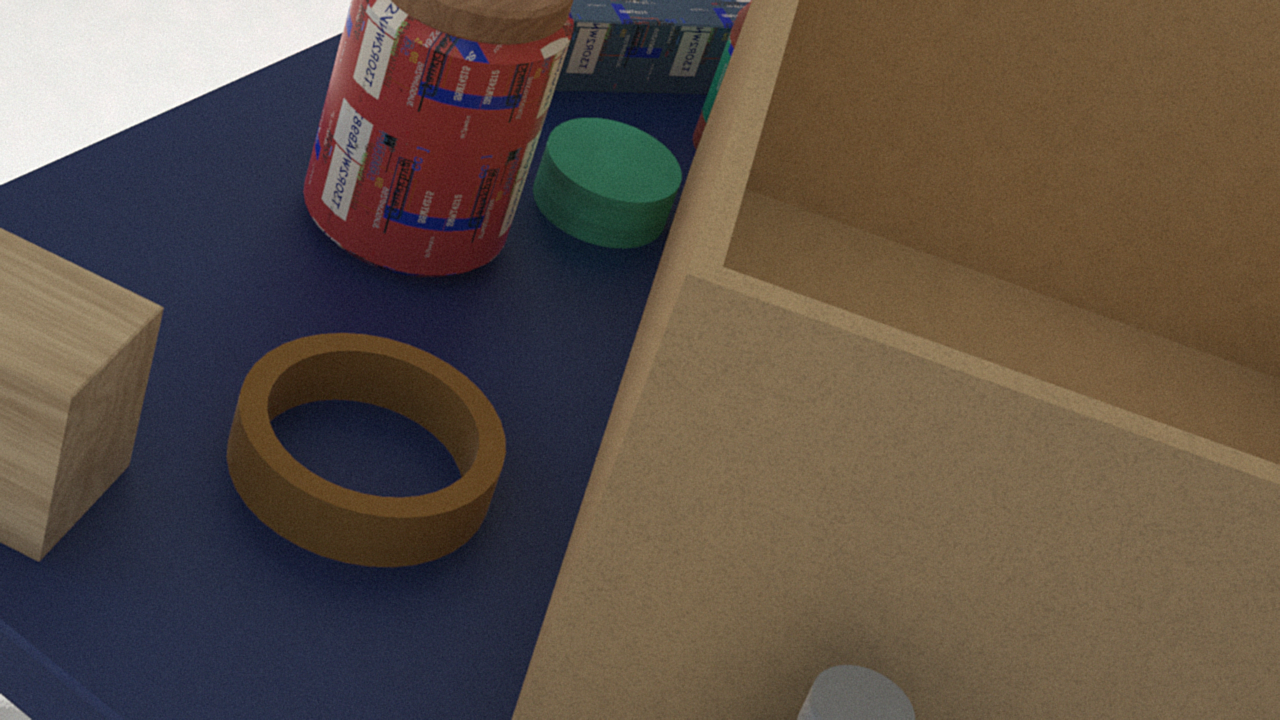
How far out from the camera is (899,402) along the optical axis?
0.665m

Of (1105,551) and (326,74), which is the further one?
(326,74)

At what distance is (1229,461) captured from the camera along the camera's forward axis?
25.96 inches

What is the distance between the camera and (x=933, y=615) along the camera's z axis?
0.706m

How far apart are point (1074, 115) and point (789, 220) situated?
13.1 cm

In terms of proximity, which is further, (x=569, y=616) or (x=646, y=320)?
(x=646, y=320)

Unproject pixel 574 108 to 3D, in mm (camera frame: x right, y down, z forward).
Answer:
(-29, -112, 1113)

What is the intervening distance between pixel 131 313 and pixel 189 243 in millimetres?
158

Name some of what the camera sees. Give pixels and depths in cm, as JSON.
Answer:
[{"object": "cylinder", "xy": [606, 182], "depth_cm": 103.1}]

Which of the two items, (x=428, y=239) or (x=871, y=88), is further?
(x=871, y=88)

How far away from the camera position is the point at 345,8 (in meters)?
2.739

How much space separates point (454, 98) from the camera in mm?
926

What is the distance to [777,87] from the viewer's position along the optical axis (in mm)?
1065

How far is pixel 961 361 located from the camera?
659 mm

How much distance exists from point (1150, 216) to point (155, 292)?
42.5 cm

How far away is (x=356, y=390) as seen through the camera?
36.02 inches

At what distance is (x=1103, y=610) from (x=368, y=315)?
0.364m

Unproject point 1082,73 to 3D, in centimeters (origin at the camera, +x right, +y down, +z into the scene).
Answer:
(18.4, -11.9, 103.5)
